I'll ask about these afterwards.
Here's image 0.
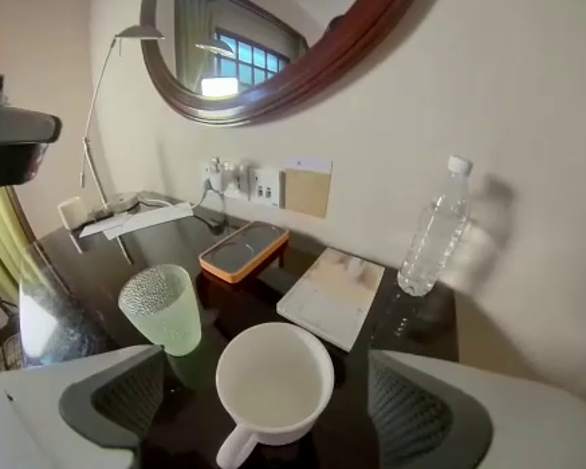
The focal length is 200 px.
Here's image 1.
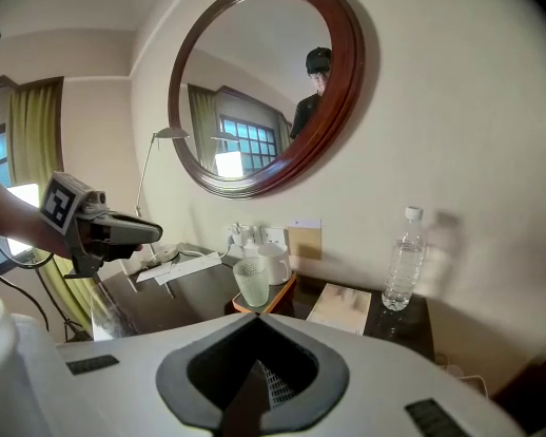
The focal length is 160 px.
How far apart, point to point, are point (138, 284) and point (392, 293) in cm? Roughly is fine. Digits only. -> 81
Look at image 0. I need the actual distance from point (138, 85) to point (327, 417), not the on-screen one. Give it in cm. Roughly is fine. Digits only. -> 105
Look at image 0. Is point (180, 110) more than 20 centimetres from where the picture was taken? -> Yes.
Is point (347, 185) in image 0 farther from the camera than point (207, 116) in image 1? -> No.
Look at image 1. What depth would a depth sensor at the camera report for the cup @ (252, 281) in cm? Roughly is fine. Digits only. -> 32
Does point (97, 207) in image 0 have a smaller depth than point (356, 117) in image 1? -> No.
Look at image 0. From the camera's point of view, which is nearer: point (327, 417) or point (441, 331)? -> point (327, 417)
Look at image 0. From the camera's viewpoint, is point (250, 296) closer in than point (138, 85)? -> Yes.
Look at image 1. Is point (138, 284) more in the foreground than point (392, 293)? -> No.
